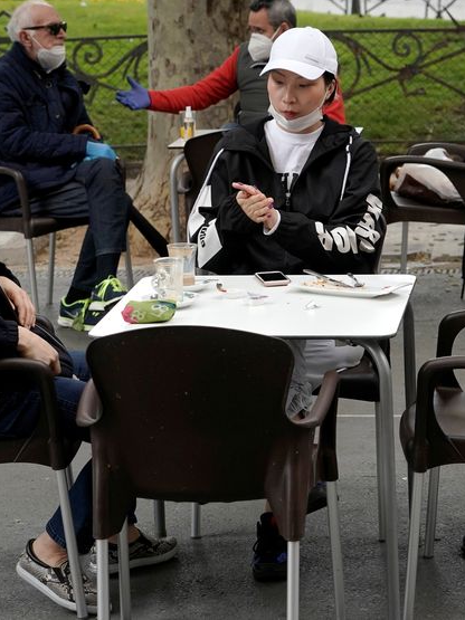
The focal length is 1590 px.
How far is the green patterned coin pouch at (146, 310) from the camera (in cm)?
430.1
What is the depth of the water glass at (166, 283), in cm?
448.8
